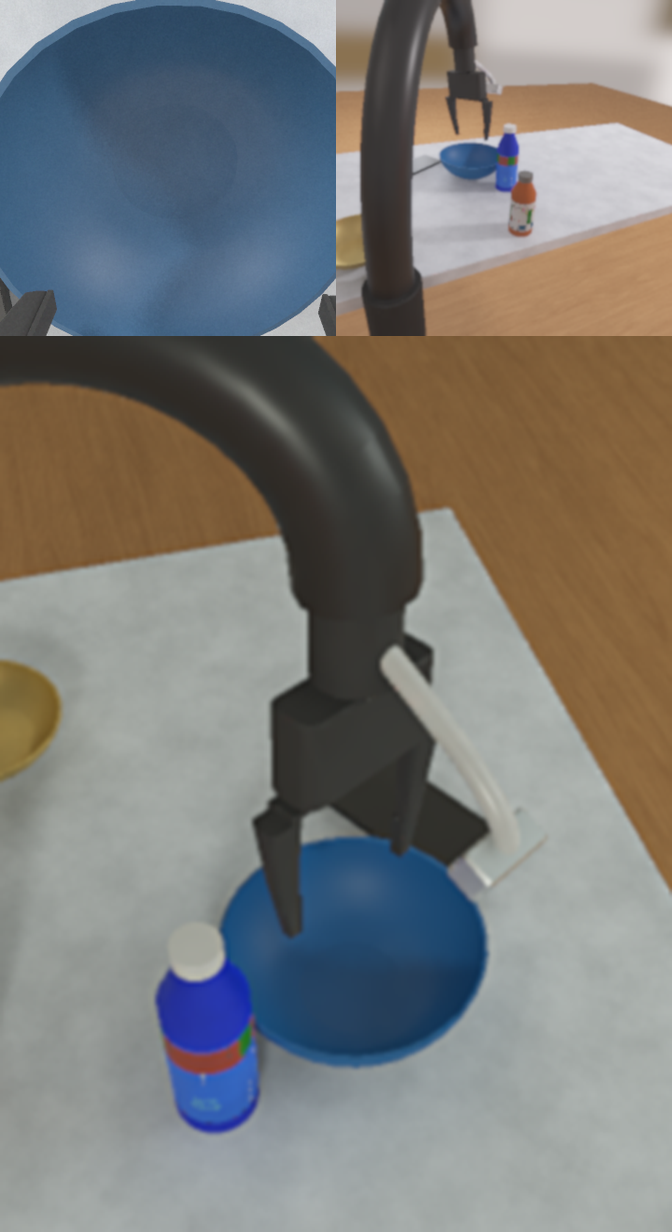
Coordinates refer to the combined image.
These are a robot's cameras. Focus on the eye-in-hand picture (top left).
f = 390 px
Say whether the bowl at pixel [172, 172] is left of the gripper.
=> yes
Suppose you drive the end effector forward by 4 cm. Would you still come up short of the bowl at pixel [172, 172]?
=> yes
